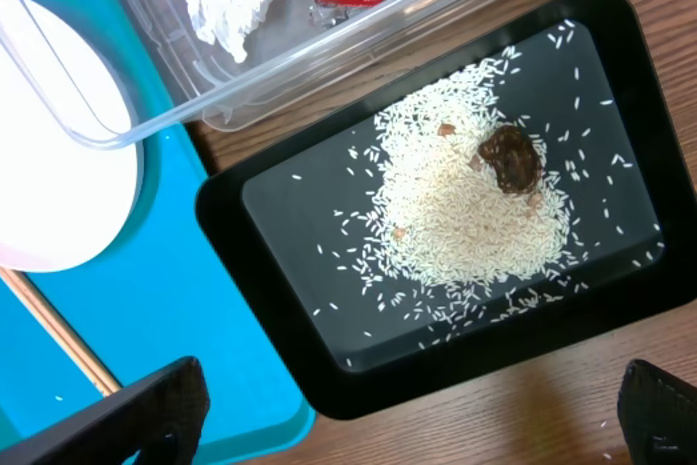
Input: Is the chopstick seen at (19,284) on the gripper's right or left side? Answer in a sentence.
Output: The chopstick seen at (19,284) is positioned to the gripper's left.
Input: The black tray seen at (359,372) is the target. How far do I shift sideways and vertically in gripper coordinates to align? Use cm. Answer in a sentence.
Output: In the gripper's own frame, pointing the fingers straight at the black tray seen at (359,372) calls for a shift of 4.1cm to the left and 17.0cm down.
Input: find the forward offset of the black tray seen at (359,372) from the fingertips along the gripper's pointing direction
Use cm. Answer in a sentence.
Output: Projected onto the approach axis, the distance from the fingertips to the black tray seen at (359,372) comes to 18.1cm.
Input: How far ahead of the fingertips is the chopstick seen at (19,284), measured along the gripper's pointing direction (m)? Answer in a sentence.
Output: The fingertips would draw level with the chopstick seen at (19,284) after a forward move of 0.208m.
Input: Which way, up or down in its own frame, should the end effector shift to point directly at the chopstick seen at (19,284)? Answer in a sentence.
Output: In the tool frame, the vertical direction toward the chopstick seen at (19,284) is down.
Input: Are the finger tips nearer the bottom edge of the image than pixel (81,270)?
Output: Yes.
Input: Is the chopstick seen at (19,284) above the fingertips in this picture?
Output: Yes.
